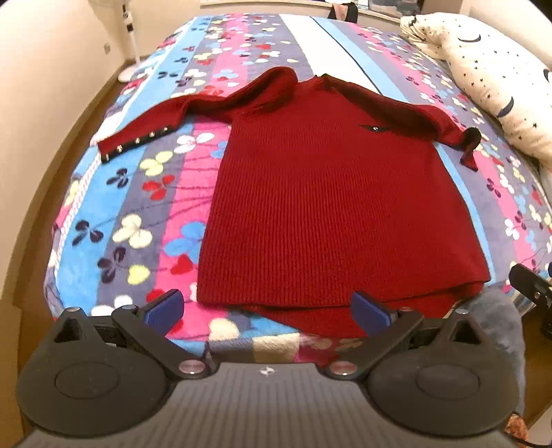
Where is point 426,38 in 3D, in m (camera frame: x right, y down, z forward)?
(0.959, -1.165, 1.000)

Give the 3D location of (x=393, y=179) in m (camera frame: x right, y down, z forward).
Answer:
(0.238, -0.098, 0.444)

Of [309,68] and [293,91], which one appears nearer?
[293,91]

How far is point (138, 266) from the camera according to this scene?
1.147 feet

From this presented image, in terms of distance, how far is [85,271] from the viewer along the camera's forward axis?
33.6 centimetres

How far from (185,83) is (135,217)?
1.558 ft

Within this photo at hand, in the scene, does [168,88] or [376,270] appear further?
[168,88]

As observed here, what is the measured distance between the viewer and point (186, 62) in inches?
28.38

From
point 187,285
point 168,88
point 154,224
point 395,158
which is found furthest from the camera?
point 168,88

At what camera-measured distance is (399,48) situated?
3.359 ft

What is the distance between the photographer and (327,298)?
0.33 metres

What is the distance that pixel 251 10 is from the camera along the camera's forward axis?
4.818 ft

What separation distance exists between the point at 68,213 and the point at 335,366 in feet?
1.73

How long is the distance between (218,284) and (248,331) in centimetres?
7.4

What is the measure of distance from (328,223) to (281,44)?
2.841 feet

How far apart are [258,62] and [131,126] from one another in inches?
19.25

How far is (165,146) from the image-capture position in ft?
1.57

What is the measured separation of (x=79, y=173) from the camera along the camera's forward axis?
43.4 centimetres

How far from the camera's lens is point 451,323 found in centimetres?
7.5

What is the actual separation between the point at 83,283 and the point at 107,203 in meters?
0.15

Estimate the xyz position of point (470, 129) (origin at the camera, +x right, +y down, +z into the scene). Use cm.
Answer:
(54.5, -27.2, 49.3)

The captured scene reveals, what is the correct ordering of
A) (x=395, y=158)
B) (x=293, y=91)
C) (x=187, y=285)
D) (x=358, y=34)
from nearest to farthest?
1. (x=187, y=285)
2. (x=395, y=158)
3. (x=293, y=91)
4. (x=358, y=34)

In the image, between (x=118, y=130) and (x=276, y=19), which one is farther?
(x=276, y=19)
